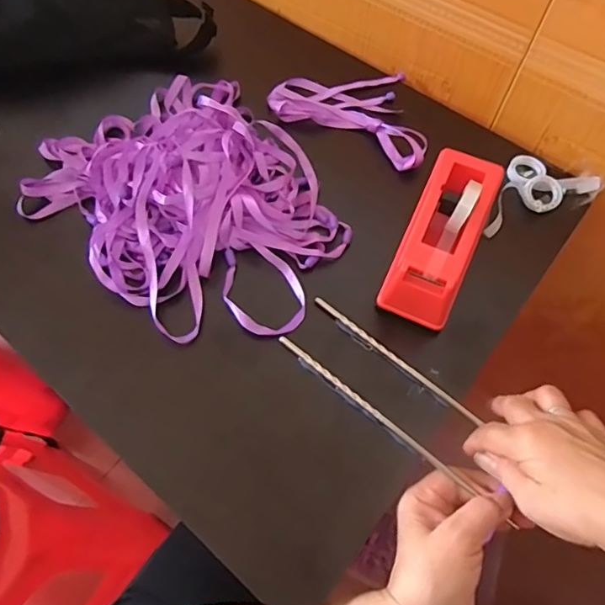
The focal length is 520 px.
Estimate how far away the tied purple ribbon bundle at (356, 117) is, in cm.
57.6
